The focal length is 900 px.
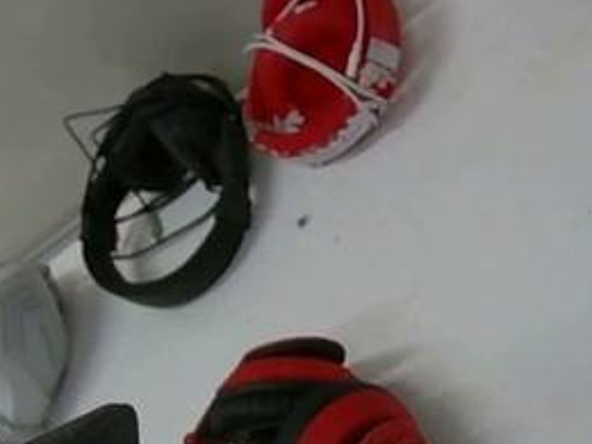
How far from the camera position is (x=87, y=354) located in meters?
0.759

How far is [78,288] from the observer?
2.668 feet

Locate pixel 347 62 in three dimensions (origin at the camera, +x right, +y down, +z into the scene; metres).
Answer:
(0.035, -0.103, 0.600)

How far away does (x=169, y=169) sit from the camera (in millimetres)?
763

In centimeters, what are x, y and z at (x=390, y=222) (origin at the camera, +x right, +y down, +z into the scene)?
(6.2, 0.0, 58.1)

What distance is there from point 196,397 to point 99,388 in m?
0.121

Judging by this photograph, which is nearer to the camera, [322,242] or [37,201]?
[322,242]

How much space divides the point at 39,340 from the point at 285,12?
1.050 feet

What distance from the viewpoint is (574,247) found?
0.474 m

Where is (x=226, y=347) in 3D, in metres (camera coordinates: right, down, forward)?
(-0.048, 0.089, 0.640)

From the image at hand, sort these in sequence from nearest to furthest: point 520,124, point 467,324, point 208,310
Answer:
1. point 467,324
2. point 520,124
3. point 208,310

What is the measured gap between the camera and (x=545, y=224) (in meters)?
0.495

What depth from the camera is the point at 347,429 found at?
418 mm

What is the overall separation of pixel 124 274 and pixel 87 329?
0.056m

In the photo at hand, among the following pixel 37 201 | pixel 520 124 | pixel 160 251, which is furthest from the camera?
pixel 37 201

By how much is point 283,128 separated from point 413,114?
0.097m

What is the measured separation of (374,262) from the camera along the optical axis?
1.885ft

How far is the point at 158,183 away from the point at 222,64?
112mm

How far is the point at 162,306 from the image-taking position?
2.314 ft

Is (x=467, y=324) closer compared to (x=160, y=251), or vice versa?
(x=467, y=324)

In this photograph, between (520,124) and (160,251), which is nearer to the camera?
(520,124)

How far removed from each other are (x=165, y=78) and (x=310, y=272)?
0.653 feet

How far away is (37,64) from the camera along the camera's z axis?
30.07 inches
